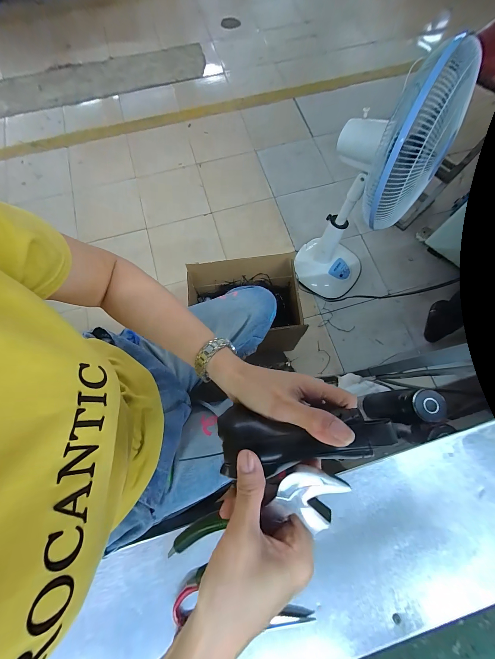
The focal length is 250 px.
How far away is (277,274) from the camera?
1.116m

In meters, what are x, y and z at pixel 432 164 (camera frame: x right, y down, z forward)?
(0.479, -0.428, 0.642)

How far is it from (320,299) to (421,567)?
3.439 feet

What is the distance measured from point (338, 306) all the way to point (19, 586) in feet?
4.394

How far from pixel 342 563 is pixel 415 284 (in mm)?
1283

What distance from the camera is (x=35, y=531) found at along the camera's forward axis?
14.2cm

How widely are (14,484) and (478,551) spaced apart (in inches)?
24.41

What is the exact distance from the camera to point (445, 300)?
48.02 inches

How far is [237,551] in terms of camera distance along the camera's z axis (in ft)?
0.563

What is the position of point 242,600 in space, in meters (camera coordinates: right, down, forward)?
(-0.003, 0.175, 0.160)

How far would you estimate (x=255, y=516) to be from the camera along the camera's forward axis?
18.1 centimetres

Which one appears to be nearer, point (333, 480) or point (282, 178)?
point (333, 480)

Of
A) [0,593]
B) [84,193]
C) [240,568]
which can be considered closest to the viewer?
[0,593]

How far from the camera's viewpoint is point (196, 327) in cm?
27.8

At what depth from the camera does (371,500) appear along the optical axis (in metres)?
0.416

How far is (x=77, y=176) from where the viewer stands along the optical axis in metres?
1.561

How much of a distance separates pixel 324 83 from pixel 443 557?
8.014 feet

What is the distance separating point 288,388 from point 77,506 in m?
0.178

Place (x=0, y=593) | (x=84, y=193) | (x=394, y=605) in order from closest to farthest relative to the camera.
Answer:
(x=0, y=593) < (x=394, y=605) < (x=84, y=193)

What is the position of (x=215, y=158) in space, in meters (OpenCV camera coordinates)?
(-0.205, -1.088, 1.574)

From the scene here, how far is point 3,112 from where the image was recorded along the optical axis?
167.8 centimetres

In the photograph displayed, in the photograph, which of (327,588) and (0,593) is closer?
(0,593)

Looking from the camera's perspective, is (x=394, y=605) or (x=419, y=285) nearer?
(x=394, y=605)
